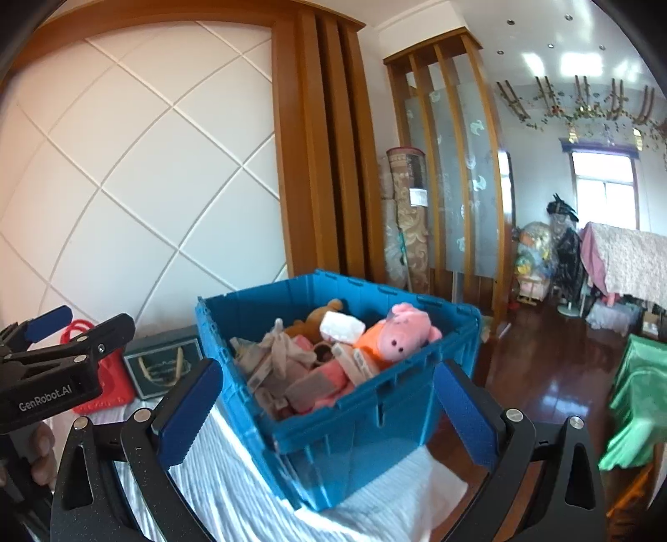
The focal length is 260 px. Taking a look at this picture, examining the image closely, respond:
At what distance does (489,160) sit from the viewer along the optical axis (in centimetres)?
105.9

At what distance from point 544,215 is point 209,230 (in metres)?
3.775

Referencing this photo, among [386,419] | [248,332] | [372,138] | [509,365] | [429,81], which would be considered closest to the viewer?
[386,419]

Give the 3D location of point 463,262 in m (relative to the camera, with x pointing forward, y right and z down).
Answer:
(1.369, 0.798, -0.125)

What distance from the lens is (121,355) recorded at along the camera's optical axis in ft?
1.880

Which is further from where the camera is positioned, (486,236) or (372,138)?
(486,236)

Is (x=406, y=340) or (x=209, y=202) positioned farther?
(x=209, y=202)

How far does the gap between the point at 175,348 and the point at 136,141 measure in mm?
773

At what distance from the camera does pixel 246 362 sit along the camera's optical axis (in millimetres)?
465

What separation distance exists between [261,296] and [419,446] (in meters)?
0.588

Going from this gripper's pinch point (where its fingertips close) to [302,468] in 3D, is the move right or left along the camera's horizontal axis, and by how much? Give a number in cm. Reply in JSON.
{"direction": "left", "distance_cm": 3.1}

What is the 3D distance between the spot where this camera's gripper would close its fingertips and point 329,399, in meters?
0.277

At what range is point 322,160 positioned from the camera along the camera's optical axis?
3.151ft

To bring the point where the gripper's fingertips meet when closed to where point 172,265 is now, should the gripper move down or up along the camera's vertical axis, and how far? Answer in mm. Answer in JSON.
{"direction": "up", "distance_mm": 105}

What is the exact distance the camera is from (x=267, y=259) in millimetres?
1061

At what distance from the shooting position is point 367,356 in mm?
400

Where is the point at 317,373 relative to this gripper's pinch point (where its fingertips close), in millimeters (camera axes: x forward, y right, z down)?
(245, -18, 100)

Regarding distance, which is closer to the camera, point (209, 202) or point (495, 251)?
point (209, 202)

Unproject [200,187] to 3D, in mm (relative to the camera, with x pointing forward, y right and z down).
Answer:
(848, -486, -367)

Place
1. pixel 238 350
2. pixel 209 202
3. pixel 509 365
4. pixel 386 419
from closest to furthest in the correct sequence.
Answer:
pixel 386 419 < pixel 238 350 < pixel 209 202 < pixel 509 365

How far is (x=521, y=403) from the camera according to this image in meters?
1.238

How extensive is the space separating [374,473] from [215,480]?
0.325m

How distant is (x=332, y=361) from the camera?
1.335 feet

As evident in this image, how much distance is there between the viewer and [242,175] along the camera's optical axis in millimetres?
934

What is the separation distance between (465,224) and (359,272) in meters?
0.689

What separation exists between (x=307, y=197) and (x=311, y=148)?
20.8cm

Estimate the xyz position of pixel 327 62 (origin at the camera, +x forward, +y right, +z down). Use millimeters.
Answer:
(877, -3, -1037)
